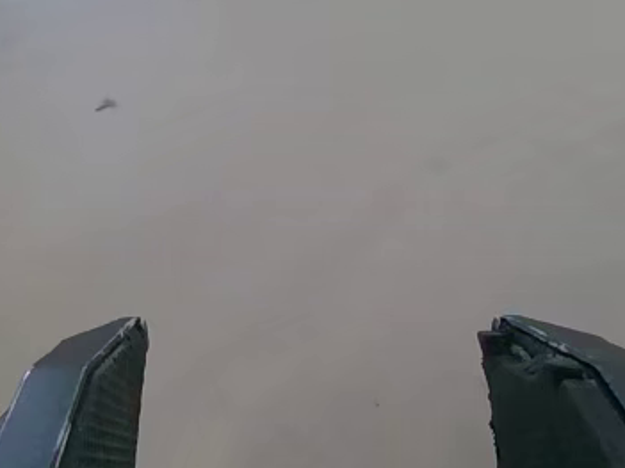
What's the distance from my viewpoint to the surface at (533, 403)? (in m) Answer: ~0.085m
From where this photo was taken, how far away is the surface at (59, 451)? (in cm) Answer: ~6.3cm
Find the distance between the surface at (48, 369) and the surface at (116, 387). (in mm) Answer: ~10mm
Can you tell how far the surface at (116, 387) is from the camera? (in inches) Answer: ~3.2in
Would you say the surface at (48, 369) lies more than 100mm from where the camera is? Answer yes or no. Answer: no
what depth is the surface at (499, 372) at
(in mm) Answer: ~96mm
